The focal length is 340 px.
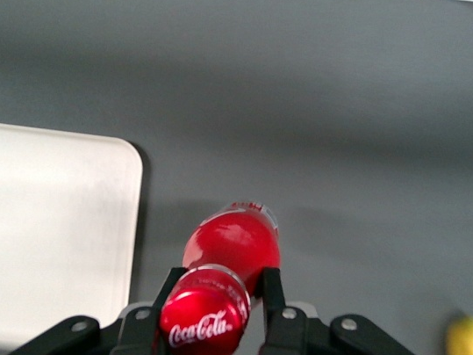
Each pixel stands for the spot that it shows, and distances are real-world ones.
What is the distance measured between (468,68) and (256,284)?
42.2 cm

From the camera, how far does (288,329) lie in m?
0.10

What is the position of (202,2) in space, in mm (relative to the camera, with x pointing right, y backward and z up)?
(-40, -404, 212)

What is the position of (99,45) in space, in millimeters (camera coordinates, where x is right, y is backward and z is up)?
(-168, -408, 161)

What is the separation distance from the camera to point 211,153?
41.5cm

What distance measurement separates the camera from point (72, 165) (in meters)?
0.42

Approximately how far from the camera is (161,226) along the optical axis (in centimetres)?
42.0

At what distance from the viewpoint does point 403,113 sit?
410mm

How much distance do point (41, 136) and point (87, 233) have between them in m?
0.13

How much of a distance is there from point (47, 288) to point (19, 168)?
153 millimetres

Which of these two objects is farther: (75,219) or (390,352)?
(75,219)

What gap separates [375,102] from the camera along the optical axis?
16.13 inches

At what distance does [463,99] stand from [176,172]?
1.199 ft

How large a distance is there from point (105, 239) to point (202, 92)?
0.713 ft

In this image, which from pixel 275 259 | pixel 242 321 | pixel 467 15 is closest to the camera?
pixel 242 321

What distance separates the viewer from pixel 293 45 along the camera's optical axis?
1.334ft

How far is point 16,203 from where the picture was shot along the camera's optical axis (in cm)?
41.9

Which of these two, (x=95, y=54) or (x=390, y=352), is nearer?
(x=390, y=352)

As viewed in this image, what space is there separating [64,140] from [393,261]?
0.43m

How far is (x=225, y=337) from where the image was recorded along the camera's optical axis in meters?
0.11

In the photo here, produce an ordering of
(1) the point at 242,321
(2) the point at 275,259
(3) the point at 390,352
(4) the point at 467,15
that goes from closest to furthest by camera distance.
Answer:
(3) the point at 390,352 → (1) the point at 242,321 → (2) the point at 275,259 → (4) the point at 467,15

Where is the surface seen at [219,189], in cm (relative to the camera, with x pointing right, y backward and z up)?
(-2.0, -41.7, -1.4)
